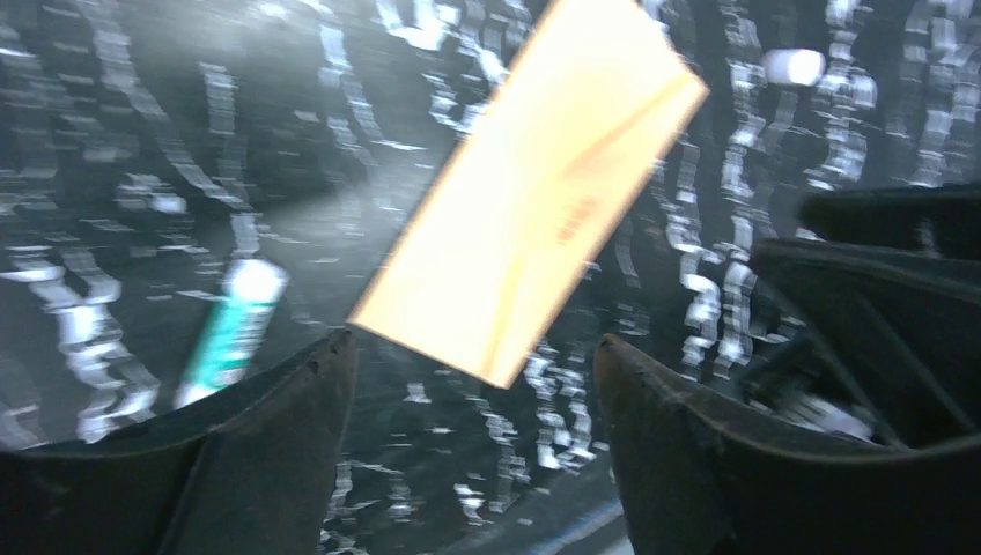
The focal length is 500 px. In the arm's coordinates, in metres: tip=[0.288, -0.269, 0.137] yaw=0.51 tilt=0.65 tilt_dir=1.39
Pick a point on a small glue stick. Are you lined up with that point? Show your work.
Small glue stick: pixel (257, 280)
Going straight down, the gripper lands at: (372, 233)
Gap right in the picture ≈ -0.056 m
Gap up in the picture ≈ -0.014 m
Picture right, in the arm's axes = (cos(yaw), sin(yaw)) = (cos(0.51), sin(0.51)) = (0.873, 0.488)
Picture up, in the arm's axes = (-sin(yaw), cos(yaw)) = (-0.488, 0.873)
Move = gap right × picture right + gap up × picture up = -0.056 × (0.873, 0.488) + (-0.014) × (-0.488, 0.873) = (-0.042, -0.040) m
Target = tip + move = (0.288, -0.269) + (-0.042, -0.040) = (0.246, -0.309) m
Distance to move = √((-0.042)² + (-0.040)²) = 0.058 m
Lined up (within 0.02 m)? 0.058 ≥ 0.02, so no
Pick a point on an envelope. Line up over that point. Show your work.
Envelope: pixel (594, 104)
Going straight down, the gripper lands at: (372, 233)
Gap right in the picture ≈ 0.125 m
Gap up in the picture ≈ 0.060 m
Picture right, in the arm's axes = (cos(yaw), sin(yaw)) = (cos(0.51), sin(0.51)) = (0.873, 0.488)
Picture up, in the arm's axes = (-sin(yaw), cos(yaw)) = (-0.488, 0.873)
Move = gap right × picture right + gap up × picture up = 0.125 × (0.873, 0.488) + 0.060 × (-0.488, 0.873) = (0.080, 0.113) m
Target = tip + move = (0.288, -0.269) + (0.080, 0.113) = (0.368, -0.156) m
Distance to move = √(0.080² + 0.113²) = 0.138 m
Lined up before moving (within 0.02 m)? 0.138 ≥ 0.02, so no
